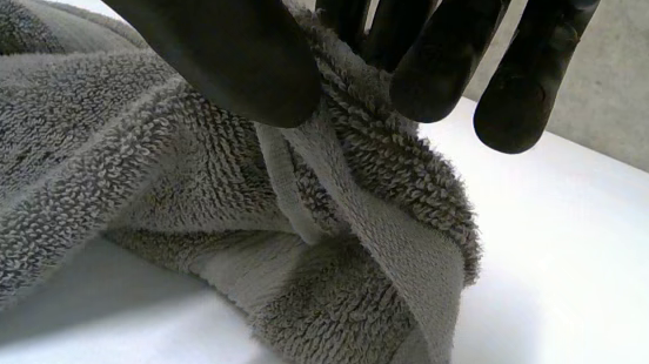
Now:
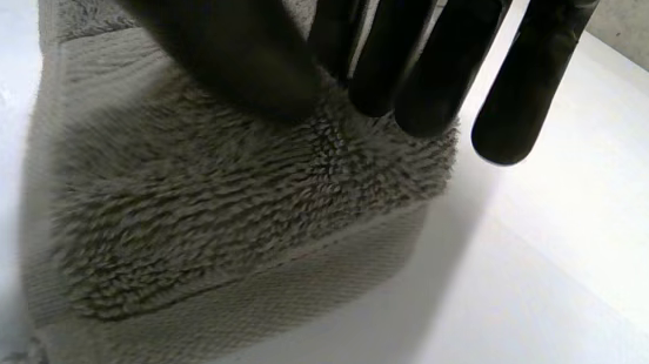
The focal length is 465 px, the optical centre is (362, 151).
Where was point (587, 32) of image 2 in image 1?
[624, 164]
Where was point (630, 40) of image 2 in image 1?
out of view
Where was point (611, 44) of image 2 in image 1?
out of view
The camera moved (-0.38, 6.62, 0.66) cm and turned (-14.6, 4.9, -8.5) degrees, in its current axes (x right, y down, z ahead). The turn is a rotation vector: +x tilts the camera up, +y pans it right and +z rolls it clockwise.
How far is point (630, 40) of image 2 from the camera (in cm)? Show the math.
In image 1: out of view, so can't triangulate
Estimated depth ≈ 60.1 cm
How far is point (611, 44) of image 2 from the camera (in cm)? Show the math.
In image 1: out of view, so can't triangulate
Estimated depth ≈ 61.3 cm
